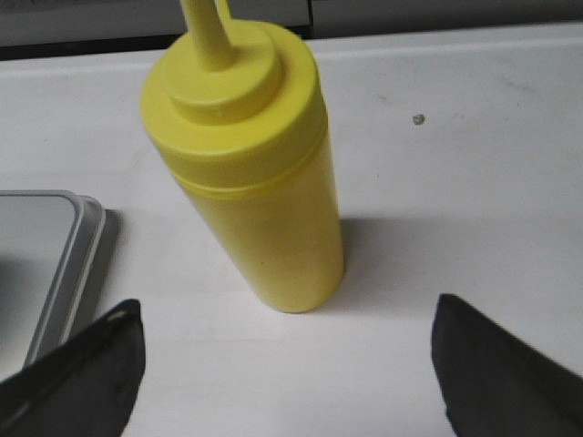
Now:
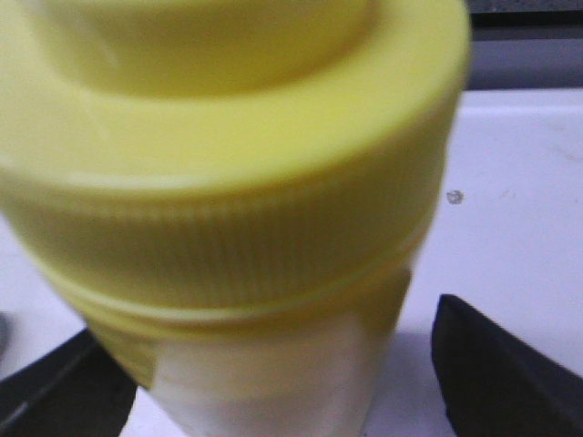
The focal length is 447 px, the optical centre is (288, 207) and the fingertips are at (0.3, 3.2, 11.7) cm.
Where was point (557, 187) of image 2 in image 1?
[496, 108]
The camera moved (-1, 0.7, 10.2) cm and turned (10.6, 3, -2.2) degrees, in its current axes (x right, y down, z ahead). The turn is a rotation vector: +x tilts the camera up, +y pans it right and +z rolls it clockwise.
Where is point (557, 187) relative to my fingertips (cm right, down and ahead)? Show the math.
Match in image 1: (496, 108)
Lens distortion: small
With the camera's turn undone = (496, 108) rotated by (-10.6, -3, 2.2) degrees = (466, 201)
Shift in x = 466 − 557 = -91 px
Pixels from centre = 466 − 288 = 178 px
Depth = (focal length × move right − pixels from centre × move ahead) ÷ shift = (447 × (-1) − 178 × 10.2) ÷ (-91) = (-447 − 1815.6) ÷ (-91) = -2262.6 ÷ (-91) = 24.9 cm
Right of the camera ≈ 14.8 cm
Down from the camera ≈ -1.1 cm
From the fingertips = (right, down, depth) − fingertips = (14.8, -1.1, 24.9) − (0.3, 3.2, 11.7) = (14.5, -4.3, 13.2) cm
Between the fingers? no
